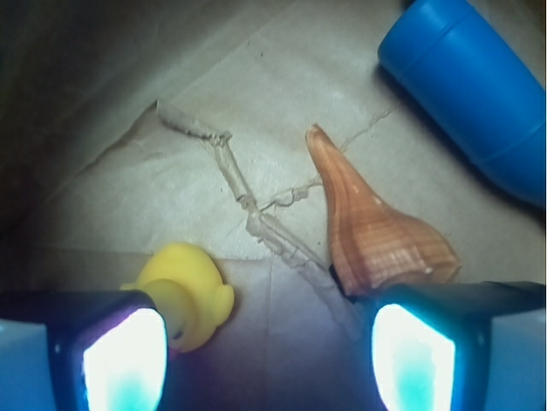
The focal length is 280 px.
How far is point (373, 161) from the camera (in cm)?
10.6
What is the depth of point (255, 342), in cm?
9.4
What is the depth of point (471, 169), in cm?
10.3
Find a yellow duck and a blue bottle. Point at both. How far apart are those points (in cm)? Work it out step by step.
Yellow duck: at (186, 290), depth ≈ 8.6 cm
Blue bottle: at (473, 90), depth ≈ 8.3 cm
Difference in the image plane ≈ 10.9 cm
Depth difference = 8.6 - 8.3 = 0.3 cm
Distance = √(difference in the image plane² + depth difference²) = √(10.9² + 0.3²) = 10.9 cm
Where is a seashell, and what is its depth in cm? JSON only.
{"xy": [376, 227], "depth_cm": 8.1}
